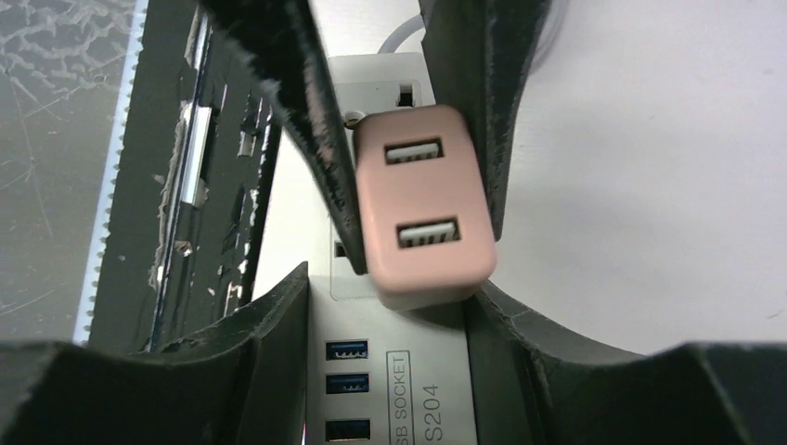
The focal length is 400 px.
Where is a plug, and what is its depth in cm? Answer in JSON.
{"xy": [421, 198], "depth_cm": 8.0}
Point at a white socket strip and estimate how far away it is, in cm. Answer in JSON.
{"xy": [394, 371], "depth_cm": 11.7}
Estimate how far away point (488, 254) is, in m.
0.077
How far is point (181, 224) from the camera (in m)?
0.281
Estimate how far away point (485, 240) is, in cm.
7.7
